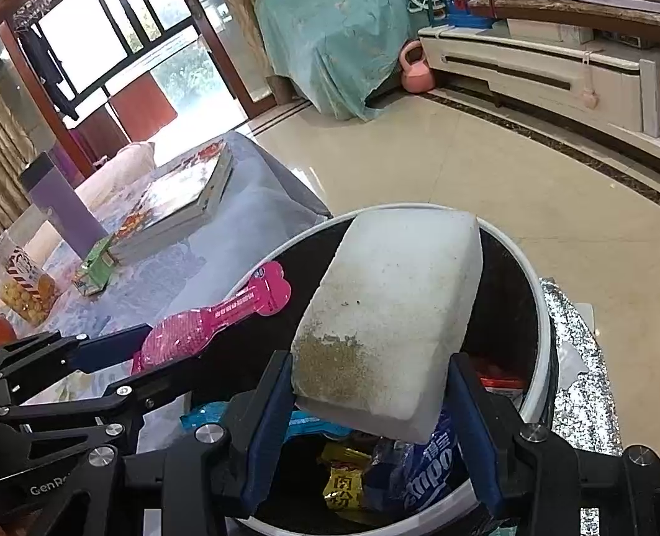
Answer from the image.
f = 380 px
deeper of the sponge and point 404,40: point 404,40
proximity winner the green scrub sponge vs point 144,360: not visible
